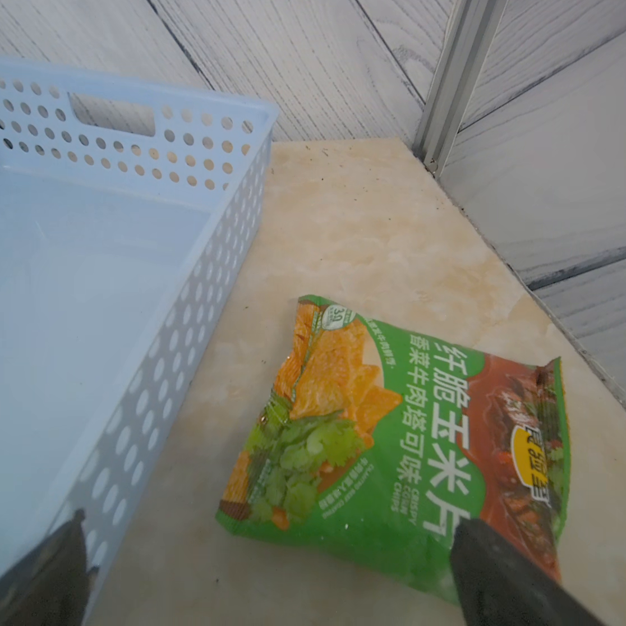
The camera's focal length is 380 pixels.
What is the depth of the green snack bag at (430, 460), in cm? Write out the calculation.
Actual span ≈ 12.1 cm
Opposite edges: (261, 416), (567, 497)
Span in the image = √((567 - 261)² + (497 - 416)²) = 317 px
Distance from the camera = focal length · actual span / span in the image = 380 · 12.1 / 317 = 14.5 cm
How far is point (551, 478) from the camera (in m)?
0.146
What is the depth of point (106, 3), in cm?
29.3
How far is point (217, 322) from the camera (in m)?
0.223
